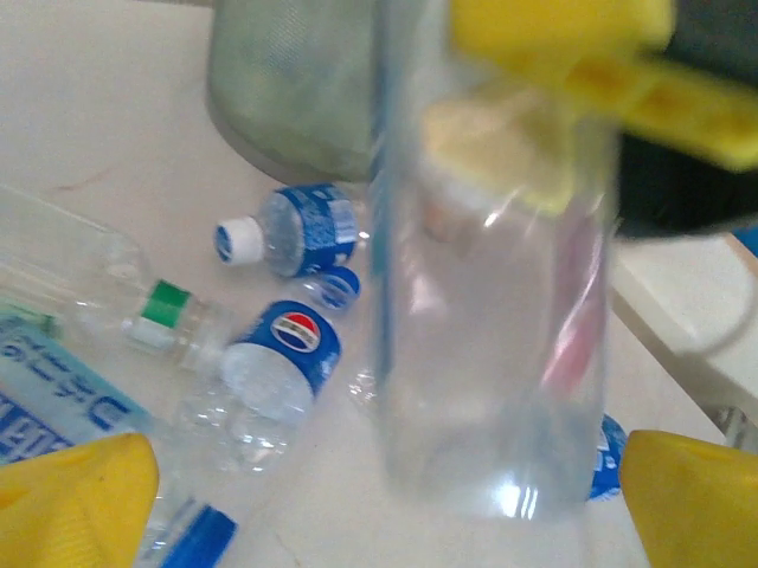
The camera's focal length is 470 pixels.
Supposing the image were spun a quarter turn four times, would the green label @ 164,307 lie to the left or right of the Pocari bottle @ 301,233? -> left
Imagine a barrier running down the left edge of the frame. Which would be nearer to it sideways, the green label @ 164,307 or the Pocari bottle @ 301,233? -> the green label
